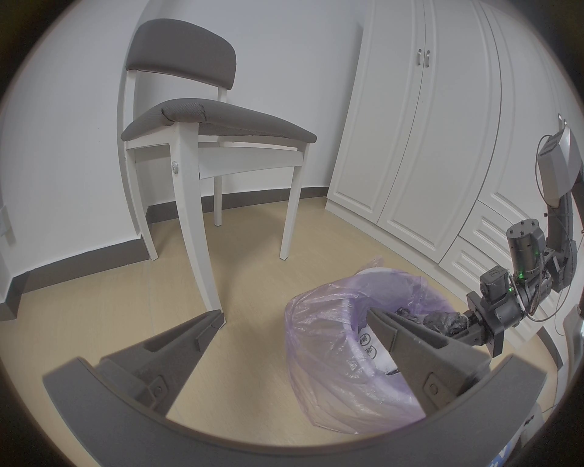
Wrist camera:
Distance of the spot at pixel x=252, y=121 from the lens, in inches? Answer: 6.7 inches
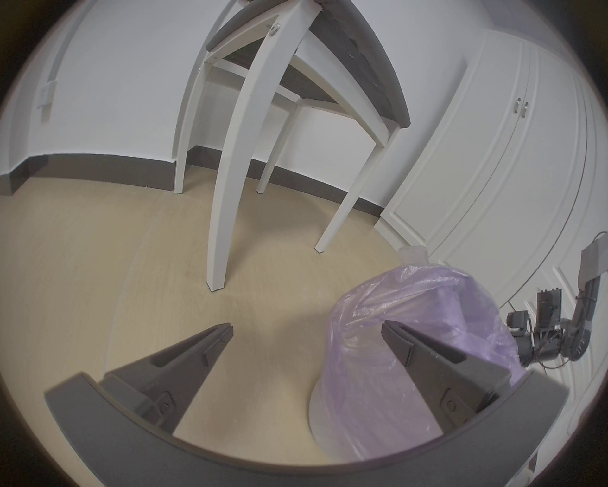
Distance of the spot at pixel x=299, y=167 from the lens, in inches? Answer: 32.2 inches
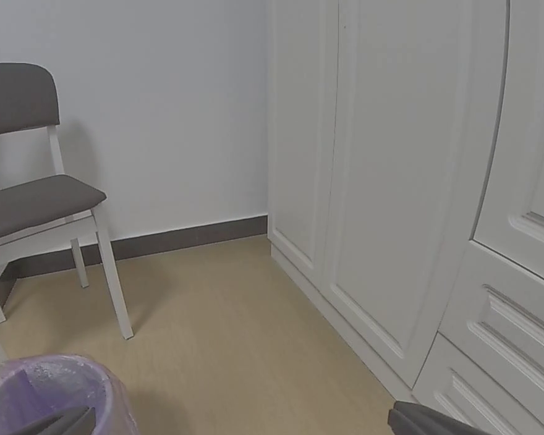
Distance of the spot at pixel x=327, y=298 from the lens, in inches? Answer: 35.7 inches
